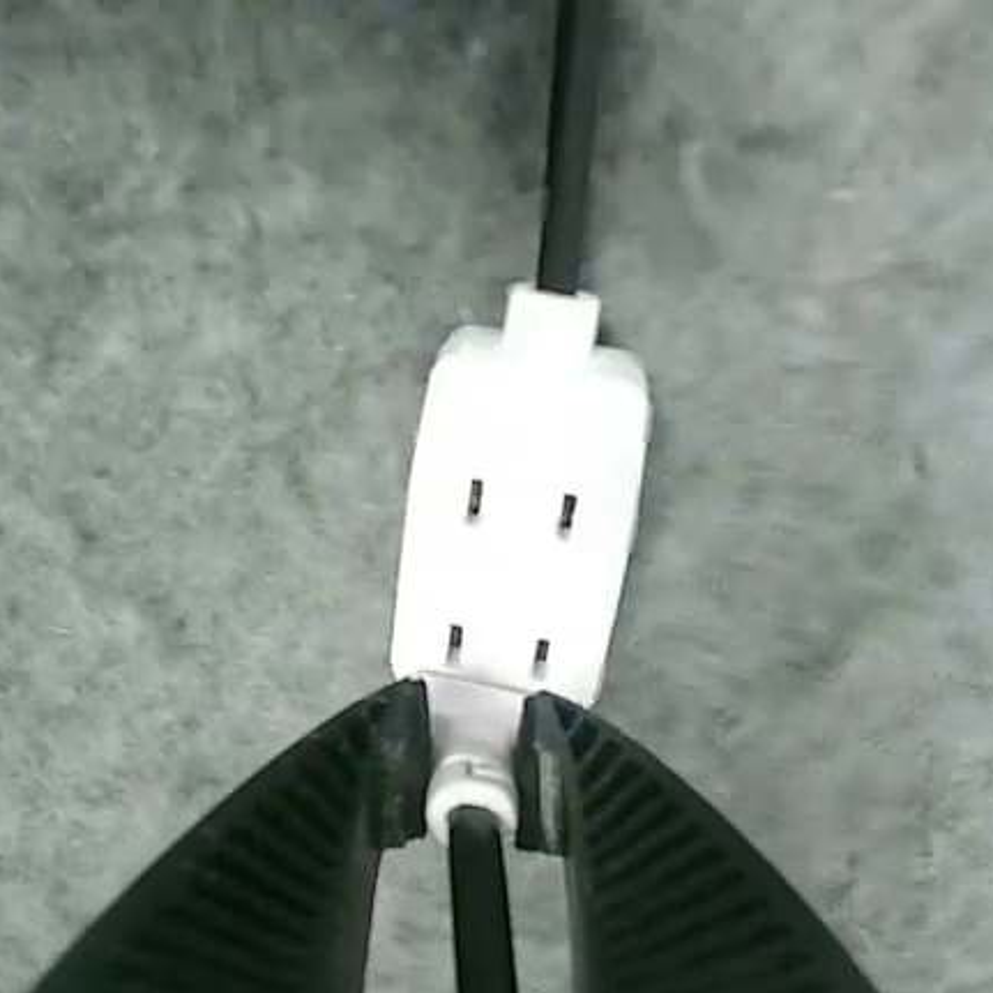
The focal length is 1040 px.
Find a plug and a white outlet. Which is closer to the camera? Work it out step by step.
Plug: pixel (475, 782), depth ≈ 11.7 cm
White outlet: pixel (524, 519), depth ≈ 13.9 cm
Comparison: 11.7 < 13.9
Closer to the camera: plug
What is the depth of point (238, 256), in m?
0.135
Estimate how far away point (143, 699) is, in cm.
16.4
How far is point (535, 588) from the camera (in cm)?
14.0
